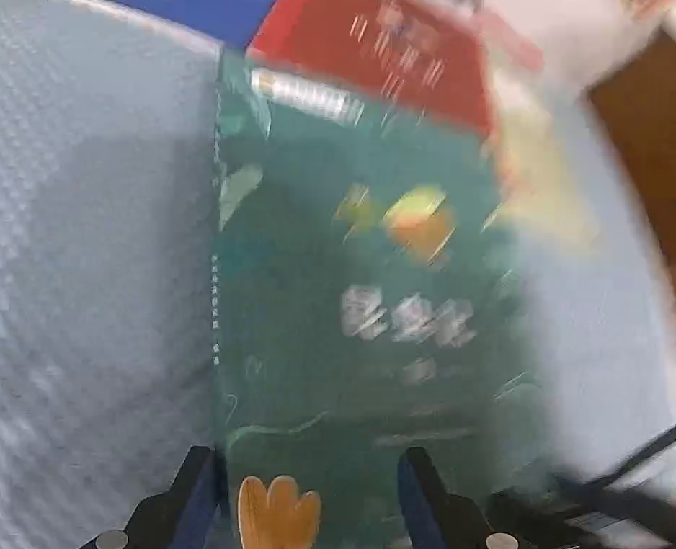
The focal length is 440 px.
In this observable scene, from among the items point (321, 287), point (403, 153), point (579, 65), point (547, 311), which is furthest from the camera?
point (579, 65)

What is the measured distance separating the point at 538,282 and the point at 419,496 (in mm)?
206

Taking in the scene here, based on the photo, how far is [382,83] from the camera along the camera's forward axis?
245mm

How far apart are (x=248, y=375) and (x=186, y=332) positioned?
3.0 centimetres

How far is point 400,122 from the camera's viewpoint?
0.633 ft

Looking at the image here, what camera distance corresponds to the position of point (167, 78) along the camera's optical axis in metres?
0.174

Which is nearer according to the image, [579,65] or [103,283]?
[103,283]

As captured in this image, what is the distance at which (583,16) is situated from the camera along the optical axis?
53.2 cm

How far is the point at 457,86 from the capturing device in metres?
0.292

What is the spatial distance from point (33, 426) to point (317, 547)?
90 mm

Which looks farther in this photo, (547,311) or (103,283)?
(547,311)

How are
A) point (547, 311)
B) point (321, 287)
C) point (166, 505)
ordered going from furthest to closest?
point (547, 311) > point (321, 287) > point (166, 505)

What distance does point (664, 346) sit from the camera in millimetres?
404

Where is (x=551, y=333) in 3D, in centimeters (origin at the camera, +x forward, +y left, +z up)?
(24.8, -13.2, -3.2)

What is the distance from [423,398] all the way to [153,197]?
12.0 cm

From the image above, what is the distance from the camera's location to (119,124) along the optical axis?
0.503 feet

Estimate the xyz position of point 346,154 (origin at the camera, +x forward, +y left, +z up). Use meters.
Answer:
(0.169, -0.004, 0.047)

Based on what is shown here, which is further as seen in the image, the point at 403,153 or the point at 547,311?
the point at 547,311

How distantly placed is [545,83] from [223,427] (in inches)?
22.79

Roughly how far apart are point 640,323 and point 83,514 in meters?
0.460

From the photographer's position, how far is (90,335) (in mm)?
119

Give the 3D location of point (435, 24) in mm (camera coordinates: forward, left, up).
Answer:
(328, -84, 215)

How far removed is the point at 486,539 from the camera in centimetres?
7.1
